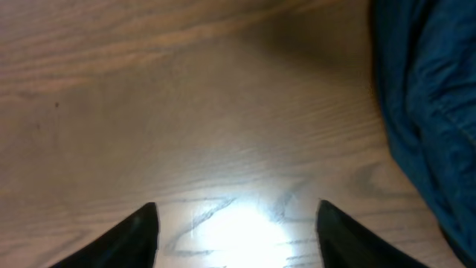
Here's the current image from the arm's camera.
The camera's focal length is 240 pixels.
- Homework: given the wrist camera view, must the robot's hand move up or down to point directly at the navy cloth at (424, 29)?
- Up.
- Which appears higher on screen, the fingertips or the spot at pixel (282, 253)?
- The fingertips.
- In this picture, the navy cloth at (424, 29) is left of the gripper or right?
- Right.
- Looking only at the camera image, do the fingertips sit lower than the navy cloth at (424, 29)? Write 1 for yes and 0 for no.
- 1.
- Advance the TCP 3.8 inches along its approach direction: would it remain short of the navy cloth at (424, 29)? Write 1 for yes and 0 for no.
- 1
